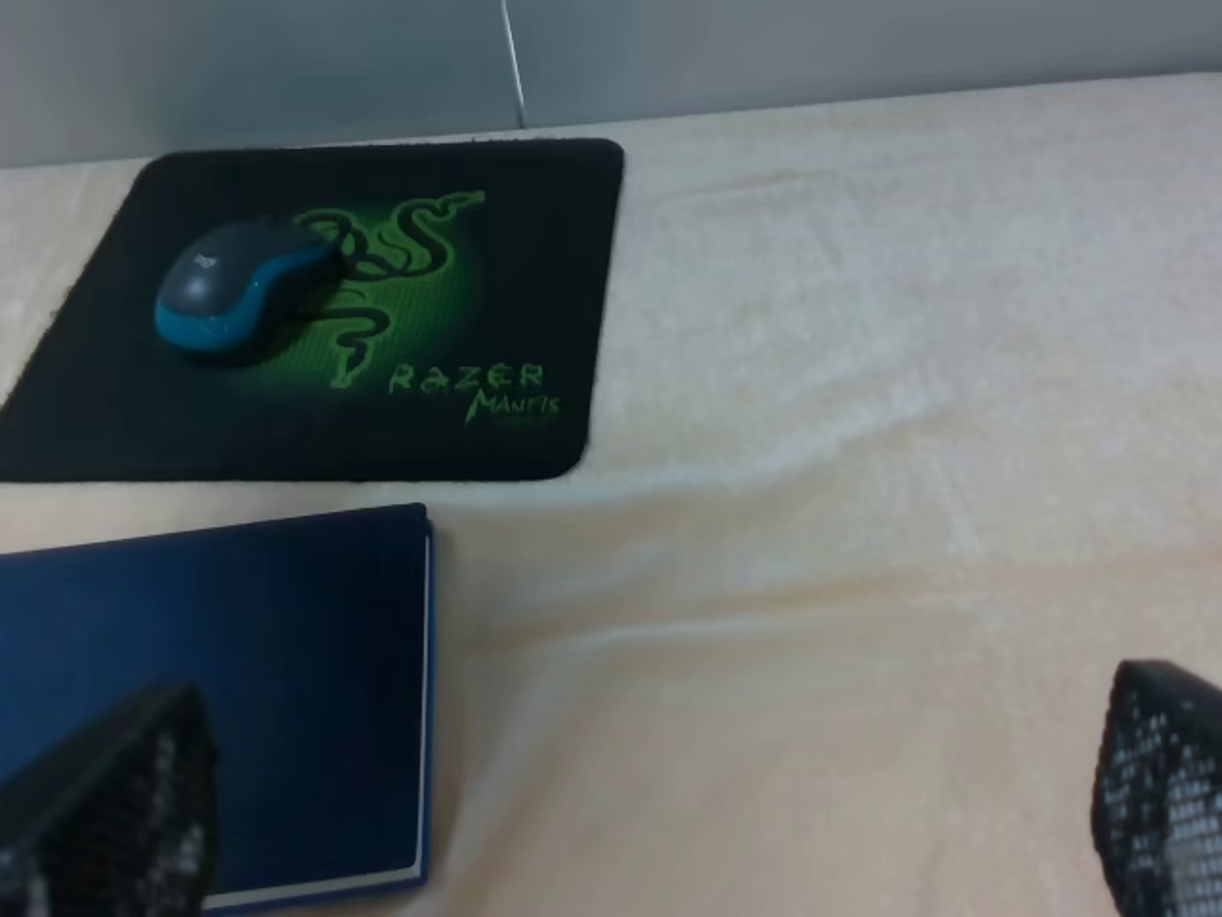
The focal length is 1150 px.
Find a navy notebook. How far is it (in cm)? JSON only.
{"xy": [294, 621], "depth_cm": 43.2}
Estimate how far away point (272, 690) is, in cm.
41.2
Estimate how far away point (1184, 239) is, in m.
0.559
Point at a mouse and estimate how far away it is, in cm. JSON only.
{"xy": [239, 281], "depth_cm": 55.4}
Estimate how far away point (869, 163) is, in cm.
62.9
